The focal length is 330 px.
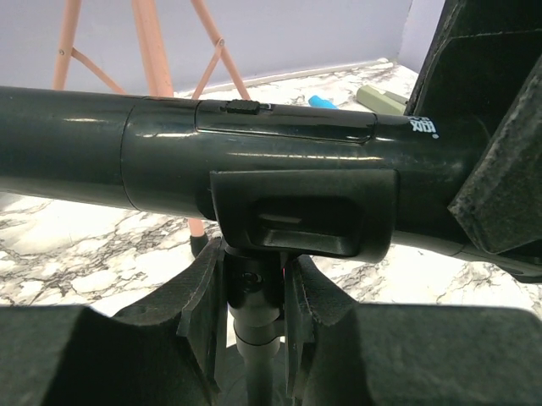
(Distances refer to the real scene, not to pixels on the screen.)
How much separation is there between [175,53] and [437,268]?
1.759 feet

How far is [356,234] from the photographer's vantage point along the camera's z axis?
8.3cm

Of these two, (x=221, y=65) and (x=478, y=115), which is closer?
(x=478, y=115)

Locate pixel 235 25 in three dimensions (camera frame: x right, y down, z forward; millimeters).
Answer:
(-71, -330, 599)

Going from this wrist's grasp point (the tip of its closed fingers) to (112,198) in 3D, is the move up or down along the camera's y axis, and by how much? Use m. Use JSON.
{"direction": "up", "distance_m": 0.021}

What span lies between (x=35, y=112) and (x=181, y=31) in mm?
545

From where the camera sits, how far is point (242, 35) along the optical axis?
2.022 feet

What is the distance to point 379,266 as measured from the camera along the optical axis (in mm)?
352

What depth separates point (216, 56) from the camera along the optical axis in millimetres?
419

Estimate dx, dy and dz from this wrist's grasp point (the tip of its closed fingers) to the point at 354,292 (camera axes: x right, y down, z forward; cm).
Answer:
(8.6, 6.5, 17.8)

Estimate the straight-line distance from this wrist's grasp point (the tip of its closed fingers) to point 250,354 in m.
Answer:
0.044

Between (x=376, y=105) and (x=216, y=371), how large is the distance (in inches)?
22.92

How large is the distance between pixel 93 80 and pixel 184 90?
0.154 meters

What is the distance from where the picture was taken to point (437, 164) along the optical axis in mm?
78

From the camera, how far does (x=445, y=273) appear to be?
351 mm

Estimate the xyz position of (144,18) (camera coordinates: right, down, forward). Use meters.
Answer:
(-0.108, -0.158, 0.274)

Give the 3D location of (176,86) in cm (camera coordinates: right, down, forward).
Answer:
(-18.3, -22.7, 62.3)

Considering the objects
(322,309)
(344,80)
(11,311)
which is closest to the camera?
(11,311)

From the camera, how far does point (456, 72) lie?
3.95 inches

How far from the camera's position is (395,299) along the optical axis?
1.064ft

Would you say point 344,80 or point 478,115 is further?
point 344,80

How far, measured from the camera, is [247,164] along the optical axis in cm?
8.2

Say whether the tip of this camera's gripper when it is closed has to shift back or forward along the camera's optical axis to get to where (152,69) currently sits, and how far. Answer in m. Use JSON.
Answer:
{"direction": "forward", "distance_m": 0.140}

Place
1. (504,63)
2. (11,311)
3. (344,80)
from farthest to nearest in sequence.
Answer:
(344,80) → (504,63) → (11,311)
